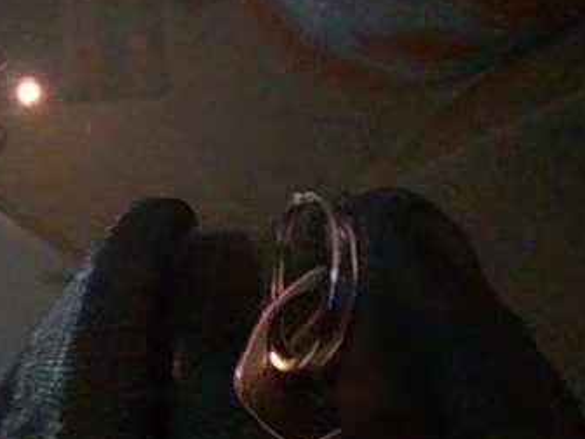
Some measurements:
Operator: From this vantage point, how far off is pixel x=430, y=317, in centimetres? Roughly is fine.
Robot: 7
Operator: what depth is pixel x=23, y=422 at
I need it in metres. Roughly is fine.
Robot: 0.06
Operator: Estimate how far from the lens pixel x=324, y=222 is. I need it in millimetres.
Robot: 96
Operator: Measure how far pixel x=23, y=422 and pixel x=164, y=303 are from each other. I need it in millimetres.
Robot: 20
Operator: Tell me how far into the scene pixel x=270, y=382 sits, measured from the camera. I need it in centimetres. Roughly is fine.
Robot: 9
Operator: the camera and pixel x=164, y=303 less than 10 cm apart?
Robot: yep
